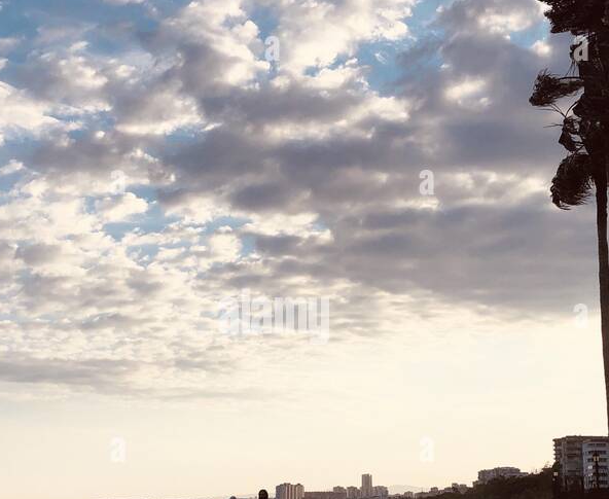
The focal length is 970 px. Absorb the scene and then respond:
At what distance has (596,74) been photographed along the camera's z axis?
23.5 m

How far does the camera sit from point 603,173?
26999mm

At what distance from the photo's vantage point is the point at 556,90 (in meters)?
25.8

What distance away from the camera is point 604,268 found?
87.1 feet
